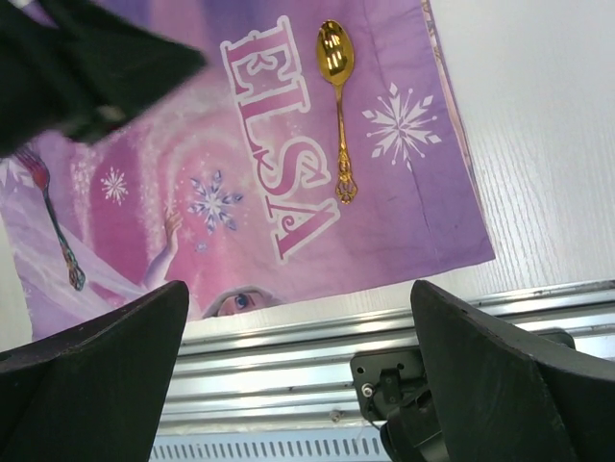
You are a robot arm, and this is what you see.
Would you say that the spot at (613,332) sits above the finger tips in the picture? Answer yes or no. No.
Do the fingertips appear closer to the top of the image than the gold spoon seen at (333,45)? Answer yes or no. No.
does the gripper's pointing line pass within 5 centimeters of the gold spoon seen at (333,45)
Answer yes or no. yes
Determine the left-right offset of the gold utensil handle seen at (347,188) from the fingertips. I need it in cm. From here, 4.3 centimeters to the right.
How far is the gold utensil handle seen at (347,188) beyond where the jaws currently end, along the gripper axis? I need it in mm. Estimated 186 millimeters.
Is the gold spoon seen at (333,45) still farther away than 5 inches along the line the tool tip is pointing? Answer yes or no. yes
